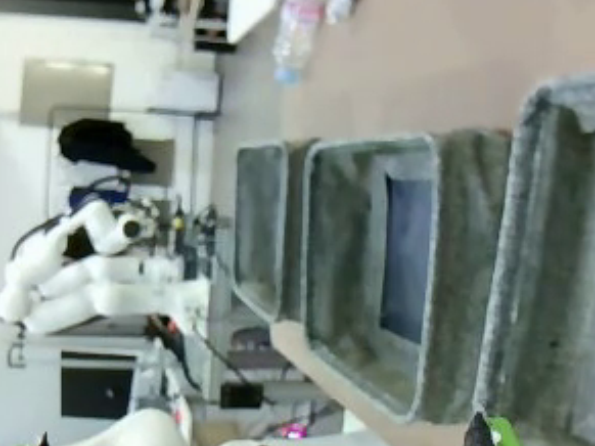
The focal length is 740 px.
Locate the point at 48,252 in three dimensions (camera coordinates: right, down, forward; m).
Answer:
(-0.908, 0.105, 2.625)

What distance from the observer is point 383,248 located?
78.2 centimetres

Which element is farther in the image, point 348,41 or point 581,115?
point 348,41

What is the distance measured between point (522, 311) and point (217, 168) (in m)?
5.707

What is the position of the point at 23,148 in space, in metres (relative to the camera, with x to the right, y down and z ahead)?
(-2.271, -0.637, 5.928)

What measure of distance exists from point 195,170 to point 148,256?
137.66 inches

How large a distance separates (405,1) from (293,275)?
33.7 cm

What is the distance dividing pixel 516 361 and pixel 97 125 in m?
5.944

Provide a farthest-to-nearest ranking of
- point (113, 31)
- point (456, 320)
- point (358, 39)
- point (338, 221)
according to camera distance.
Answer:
1. point (113, 31)
2. point (358, 39)
3. point (338, 221)
4. point (456, 320)

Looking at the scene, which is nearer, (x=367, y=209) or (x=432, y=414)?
(x=432, y=414)

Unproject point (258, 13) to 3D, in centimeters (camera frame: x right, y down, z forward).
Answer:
(-11.1, -63.5, 220.4)

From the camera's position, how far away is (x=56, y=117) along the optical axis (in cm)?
601.0

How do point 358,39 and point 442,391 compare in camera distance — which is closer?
point 442,391

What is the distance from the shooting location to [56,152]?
5.997 metres

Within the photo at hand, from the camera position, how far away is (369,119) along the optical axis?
0.857m

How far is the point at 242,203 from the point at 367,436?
16.00 inches

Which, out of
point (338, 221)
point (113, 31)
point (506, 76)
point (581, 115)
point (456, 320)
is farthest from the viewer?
point (113, 31)

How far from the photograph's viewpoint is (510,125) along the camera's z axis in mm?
571

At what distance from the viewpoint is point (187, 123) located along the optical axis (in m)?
6.273

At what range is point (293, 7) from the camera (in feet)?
3.361

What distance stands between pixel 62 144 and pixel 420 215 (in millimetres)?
5677

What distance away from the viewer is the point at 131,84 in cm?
617.5

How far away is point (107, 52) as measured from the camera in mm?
6129
